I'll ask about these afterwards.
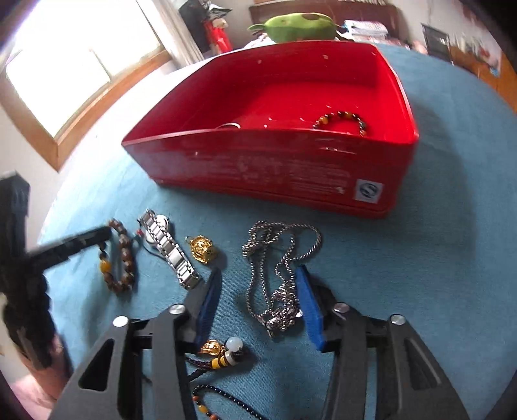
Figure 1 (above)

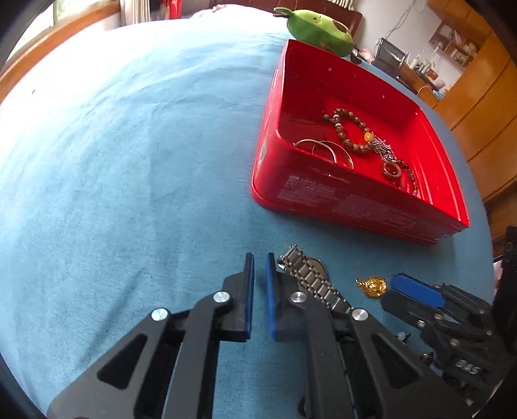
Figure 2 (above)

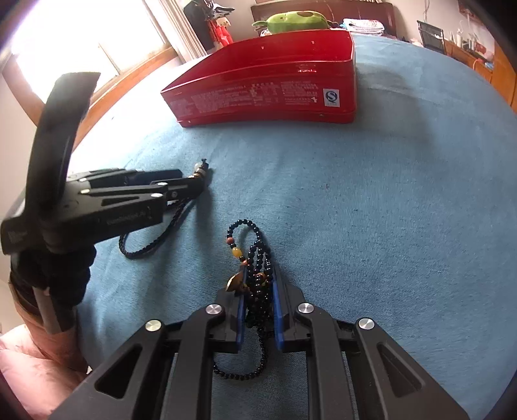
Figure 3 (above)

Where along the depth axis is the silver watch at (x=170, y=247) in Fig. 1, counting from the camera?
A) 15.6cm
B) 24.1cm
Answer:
A)
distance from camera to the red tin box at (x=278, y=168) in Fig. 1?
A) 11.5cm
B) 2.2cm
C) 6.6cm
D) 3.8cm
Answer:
A)
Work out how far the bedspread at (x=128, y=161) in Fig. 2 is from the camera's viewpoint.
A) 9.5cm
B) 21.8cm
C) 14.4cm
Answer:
C)
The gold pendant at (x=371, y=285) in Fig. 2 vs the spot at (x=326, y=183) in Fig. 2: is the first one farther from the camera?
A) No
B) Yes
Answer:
B)
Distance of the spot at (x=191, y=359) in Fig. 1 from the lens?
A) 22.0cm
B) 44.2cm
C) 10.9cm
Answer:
C)
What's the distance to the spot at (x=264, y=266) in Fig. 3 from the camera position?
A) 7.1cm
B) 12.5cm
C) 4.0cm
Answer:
B)
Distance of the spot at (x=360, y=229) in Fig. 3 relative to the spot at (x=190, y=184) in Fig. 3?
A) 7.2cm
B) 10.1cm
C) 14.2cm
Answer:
C)
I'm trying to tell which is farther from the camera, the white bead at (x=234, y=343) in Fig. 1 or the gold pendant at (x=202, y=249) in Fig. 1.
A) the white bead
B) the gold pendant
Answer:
B)
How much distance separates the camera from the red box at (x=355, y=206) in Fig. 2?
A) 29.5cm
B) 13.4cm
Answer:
B)
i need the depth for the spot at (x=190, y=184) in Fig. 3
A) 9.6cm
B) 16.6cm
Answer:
B)
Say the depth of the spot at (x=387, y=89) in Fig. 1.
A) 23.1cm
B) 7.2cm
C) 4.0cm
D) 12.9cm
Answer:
D)
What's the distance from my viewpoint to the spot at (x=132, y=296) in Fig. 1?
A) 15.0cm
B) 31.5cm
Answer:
A)
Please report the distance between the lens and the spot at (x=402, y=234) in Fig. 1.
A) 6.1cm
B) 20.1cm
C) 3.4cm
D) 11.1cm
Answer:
D)
